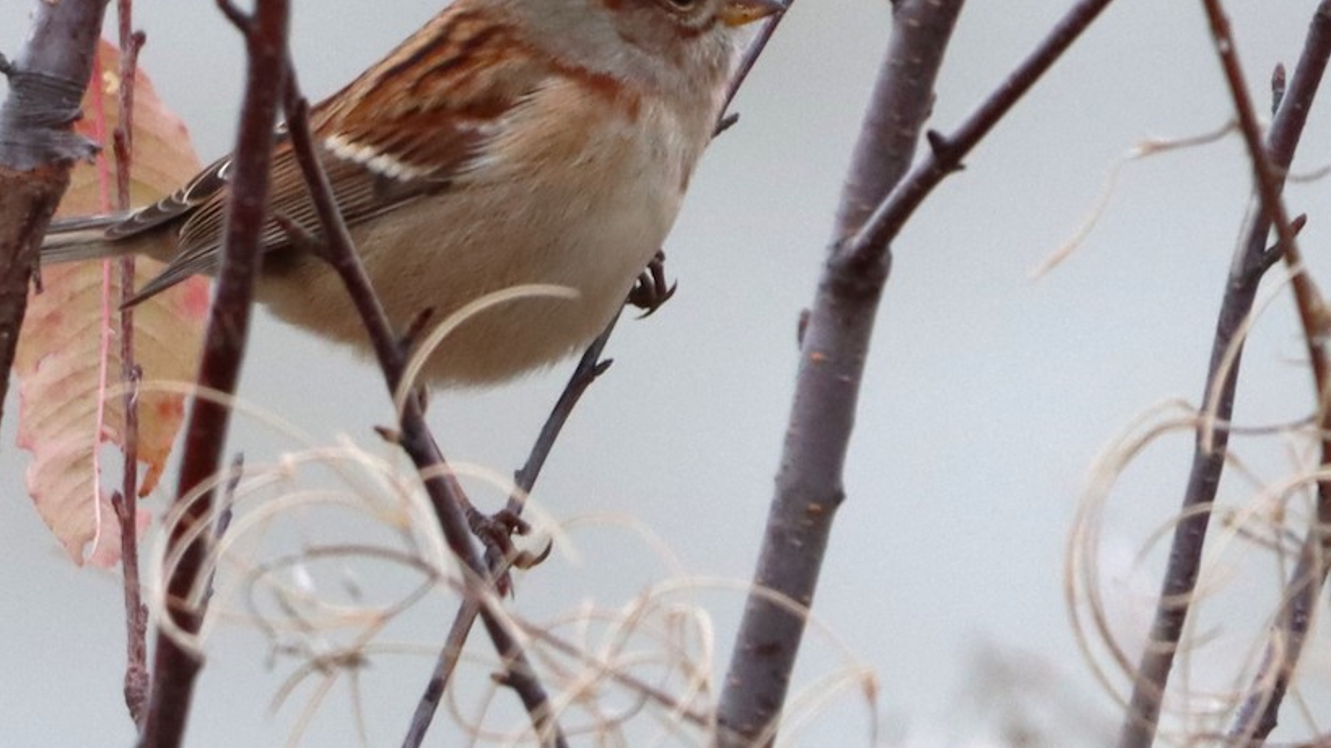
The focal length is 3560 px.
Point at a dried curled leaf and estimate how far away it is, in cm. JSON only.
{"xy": [90, 339], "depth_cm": 53.7}
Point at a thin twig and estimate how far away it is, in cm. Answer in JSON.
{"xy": [126, 356], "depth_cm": 49.9}
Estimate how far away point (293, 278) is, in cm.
65.7
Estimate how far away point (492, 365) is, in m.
0.64
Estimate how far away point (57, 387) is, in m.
0.53
